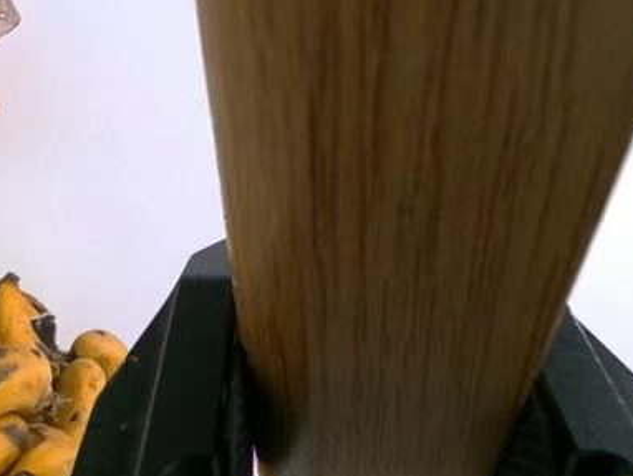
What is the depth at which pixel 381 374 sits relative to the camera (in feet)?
0.20

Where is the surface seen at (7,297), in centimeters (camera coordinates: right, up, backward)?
(-20.3, -3.9, -41.6)

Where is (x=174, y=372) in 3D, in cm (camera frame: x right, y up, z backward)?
(-1.4, -1.3, -6.4)

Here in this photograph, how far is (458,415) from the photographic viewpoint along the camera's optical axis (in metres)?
0.07

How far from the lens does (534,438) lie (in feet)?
0.21

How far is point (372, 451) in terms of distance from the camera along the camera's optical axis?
0.227 feet

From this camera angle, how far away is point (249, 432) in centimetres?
7.3

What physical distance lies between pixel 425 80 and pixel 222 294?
3.8cm

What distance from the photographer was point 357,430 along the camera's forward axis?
67mm

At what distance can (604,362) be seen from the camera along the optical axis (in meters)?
0.07

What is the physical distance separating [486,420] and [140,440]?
0.03 meters

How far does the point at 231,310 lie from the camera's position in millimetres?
71

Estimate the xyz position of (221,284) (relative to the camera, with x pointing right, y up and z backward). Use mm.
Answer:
(-11, -5, -75)

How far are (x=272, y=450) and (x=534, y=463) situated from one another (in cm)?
2.8

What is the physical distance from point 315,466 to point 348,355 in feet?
0.06

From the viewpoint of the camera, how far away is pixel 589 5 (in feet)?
0.14
